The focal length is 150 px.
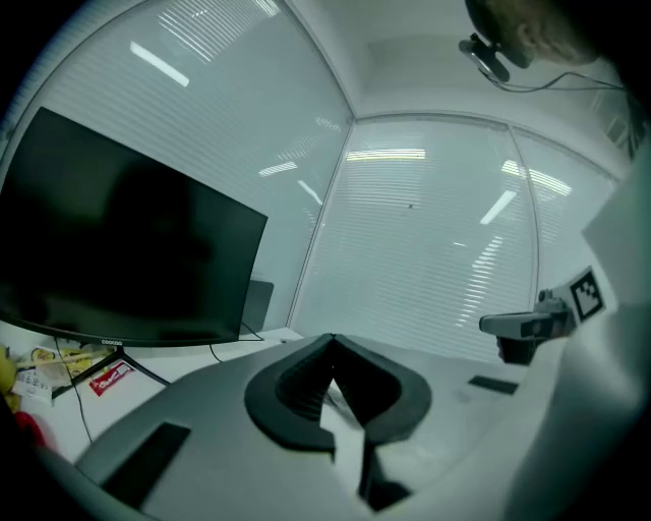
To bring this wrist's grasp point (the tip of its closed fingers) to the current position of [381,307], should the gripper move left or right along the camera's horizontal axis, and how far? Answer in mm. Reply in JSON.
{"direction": "right", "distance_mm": 240}

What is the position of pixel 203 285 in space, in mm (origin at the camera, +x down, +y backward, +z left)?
(57, -285, 274)

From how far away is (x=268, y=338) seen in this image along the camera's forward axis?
24.72 inches

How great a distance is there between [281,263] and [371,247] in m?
0.45

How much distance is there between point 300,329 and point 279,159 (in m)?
0.86

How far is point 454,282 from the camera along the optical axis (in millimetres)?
539

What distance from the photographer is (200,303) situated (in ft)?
0.92

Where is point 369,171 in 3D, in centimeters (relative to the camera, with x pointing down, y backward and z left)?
(-53.1, -82.7, -25.4)

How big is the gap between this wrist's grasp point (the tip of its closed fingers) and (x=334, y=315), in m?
0.68

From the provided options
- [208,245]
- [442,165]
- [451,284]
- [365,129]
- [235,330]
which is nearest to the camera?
[208,245]

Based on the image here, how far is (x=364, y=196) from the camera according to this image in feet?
2.66

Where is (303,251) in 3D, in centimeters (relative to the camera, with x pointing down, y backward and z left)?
(-4.6, -84.7, 13.2)

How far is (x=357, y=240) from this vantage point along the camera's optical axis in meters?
0.78

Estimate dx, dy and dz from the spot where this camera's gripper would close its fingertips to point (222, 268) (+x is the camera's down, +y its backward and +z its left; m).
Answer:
(-0.034, -0.208, 0.253)

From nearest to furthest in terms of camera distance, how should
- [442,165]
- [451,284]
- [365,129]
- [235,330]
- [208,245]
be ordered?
[208,245] < [235,330] < [451,284] < [442,165] < [365,129]

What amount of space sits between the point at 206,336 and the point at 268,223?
472mm

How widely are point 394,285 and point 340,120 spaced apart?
112.3 cm

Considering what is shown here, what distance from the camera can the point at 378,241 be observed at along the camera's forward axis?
727 millimetres

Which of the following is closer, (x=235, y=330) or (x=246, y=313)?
(x=235, y=330)

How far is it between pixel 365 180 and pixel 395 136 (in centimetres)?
40.7

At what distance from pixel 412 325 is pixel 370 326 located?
0.609ft

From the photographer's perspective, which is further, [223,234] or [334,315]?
[334,315]

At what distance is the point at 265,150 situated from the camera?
510 mm

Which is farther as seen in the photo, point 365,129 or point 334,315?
point 365,129

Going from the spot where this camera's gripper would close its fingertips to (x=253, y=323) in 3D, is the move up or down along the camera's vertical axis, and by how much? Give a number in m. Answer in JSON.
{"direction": "down", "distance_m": 0.213}

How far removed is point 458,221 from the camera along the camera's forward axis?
570mm

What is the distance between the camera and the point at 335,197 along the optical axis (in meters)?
0.90
